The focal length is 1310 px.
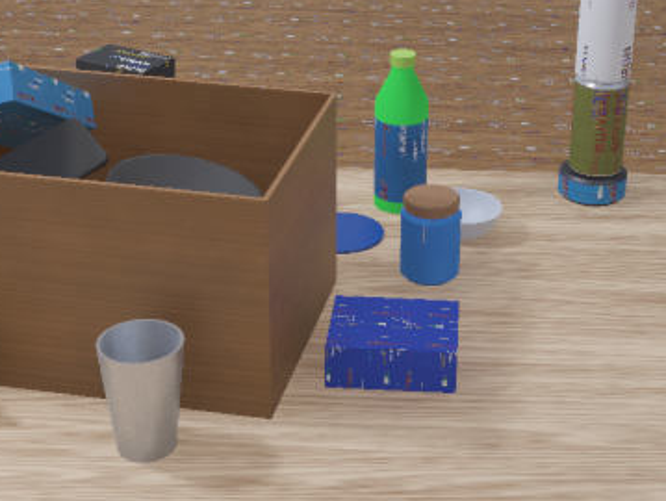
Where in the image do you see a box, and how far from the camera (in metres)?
(392, 344), 1.240 metres

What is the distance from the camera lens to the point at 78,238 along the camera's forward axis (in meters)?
1.173

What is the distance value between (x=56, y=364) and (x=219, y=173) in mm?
253

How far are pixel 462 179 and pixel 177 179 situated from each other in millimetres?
462

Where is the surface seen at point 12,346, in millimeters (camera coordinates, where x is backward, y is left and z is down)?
(-1243, 293, 86)

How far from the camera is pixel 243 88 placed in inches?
53.24

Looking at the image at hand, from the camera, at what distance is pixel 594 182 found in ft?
5.198

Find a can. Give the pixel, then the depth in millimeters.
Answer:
(605,30), 1500 millimeters

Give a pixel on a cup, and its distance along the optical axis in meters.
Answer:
(143,386), 1.116 meters

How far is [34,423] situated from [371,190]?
0.579 meters

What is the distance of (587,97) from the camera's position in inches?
60.91

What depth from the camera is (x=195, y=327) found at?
1.188m

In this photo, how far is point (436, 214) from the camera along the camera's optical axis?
138.5 cm

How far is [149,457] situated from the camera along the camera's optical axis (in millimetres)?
1160

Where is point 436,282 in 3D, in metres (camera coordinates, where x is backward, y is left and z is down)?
(-1.421, -0.112, 0.035)

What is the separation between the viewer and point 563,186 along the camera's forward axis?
63.54 inches

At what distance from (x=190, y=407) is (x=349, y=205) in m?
0.451
